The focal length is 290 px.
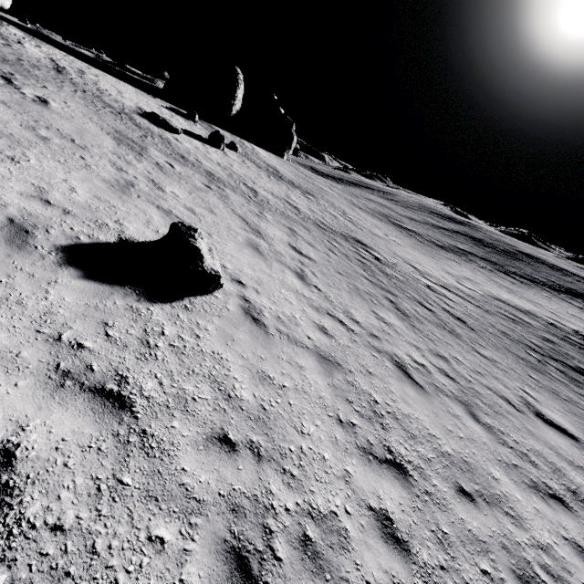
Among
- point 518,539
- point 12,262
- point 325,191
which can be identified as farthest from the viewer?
point 325,191

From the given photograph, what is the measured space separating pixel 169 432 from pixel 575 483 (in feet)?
29.1

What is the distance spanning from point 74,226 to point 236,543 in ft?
19.2

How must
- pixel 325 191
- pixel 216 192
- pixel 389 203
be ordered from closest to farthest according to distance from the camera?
pixel 216 192
pixel 325 191
pixel 389 203

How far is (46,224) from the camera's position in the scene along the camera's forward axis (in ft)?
17.1

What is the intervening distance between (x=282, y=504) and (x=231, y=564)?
0.79 meters

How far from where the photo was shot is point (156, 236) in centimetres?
686

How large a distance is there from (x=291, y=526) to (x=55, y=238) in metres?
5.64

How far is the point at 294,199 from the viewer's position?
23062 millimetres

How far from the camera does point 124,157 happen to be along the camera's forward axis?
409 inches

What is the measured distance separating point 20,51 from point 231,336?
20822 millimetres

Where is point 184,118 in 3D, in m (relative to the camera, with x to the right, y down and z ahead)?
(-9.98, -16.18, 27.17)

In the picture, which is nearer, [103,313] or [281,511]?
[281,511]

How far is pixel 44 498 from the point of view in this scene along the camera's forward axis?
2.36 meters

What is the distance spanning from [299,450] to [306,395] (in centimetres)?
106

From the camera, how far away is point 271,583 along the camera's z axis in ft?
8.64

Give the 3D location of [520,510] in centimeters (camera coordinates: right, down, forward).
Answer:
(398, 381, 509)

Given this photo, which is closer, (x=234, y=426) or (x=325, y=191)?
(x=234, y=426)

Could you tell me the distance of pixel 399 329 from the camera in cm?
969

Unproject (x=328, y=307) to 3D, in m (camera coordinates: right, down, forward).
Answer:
(1.08, 0.44, 8.54)

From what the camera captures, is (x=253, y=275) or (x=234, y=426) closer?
(x=234, y=426)

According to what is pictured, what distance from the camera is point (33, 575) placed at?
2.02 metres

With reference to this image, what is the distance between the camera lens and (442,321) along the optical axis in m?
12.7
